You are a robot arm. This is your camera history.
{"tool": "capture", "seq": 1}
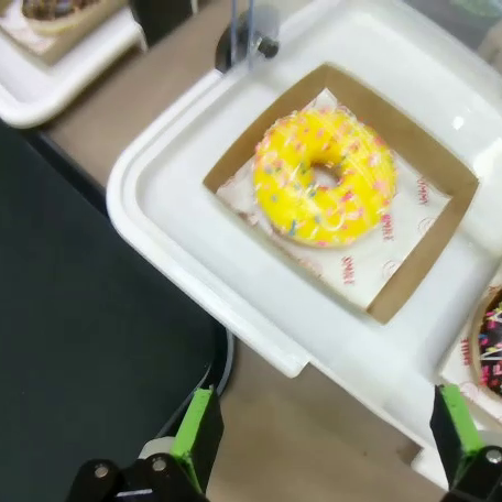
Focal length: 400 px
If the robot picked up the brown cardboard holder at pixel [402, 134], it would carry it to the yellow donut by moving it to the left in the frame.
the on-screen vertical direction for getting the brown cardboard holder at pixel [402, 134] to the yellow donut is down
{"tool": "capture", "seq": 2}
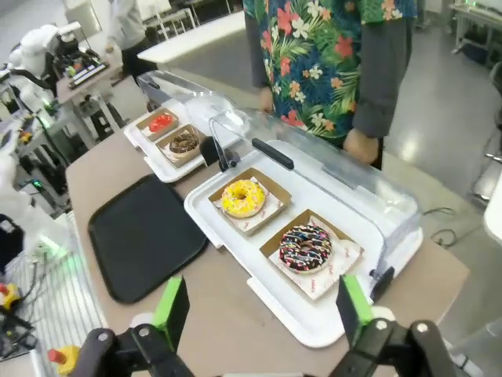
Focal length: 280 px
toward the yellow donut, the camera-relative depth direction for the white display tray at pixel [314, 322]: farther
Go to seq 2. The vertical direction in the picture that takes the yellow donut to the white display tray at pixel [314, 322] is down.
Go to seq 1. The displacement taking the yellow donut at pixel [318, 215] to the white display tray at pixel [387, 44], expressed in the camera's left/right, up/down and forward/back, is 6.3cm to the right, 16.7cm up and 7.1cm forward.
